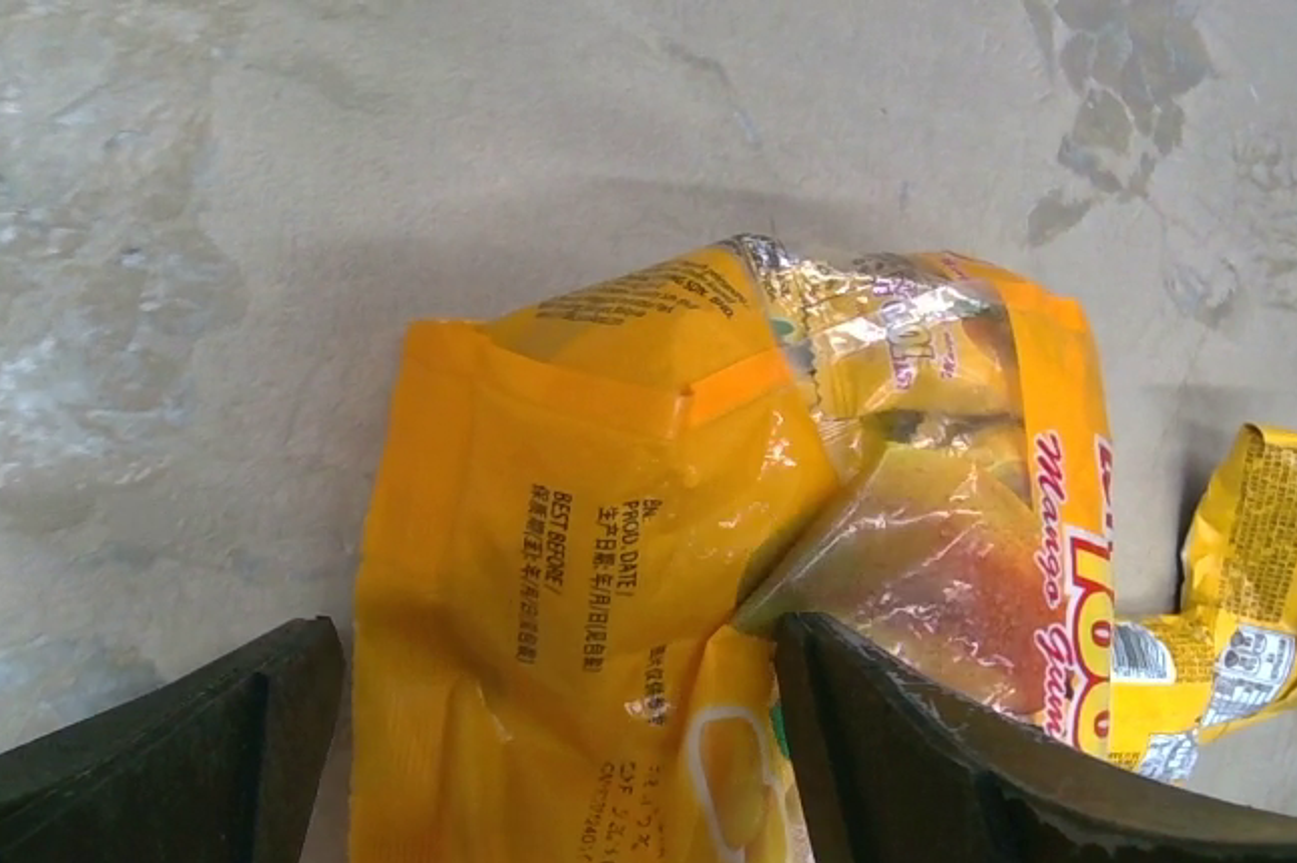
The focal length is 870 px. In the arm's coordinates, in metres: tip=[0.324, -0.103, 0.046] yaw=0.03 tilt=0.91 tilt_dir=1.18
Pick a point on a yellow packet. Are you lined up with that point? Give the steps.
Yellow packet: pixel (1221, 663)
Going straight down, the gripper lands at: (560, 635)
Offset right in the picture ≈ 0.258 m
Offset up in the picture ≈ -0.037 m
Picture right, in the arm's axes = (cos(yaw), sin(yaw)) = (cos(0.03), sin(0.03)) = (1.000, 0.030)
Picture up, in the arm's axes = (-sin(yaw), cos(yaw)) = (-0.030, 1.000)
Move = offset right * picture right + offset up * picture up = 0.258 * (1.000, 0.030) + (-0.037) * (-0.030, 1.000) = (0.259, -0.029) m
New position = tip + move = (0.324, -0.103) + (0.259, -0.029) = (0.583, -0.132) m
Length of the move = sqrt(0.259^2 + (-0.029)^2) = 0.261 m
Lined up (within 0.02 m)? 0.261 >= 0.02, so no
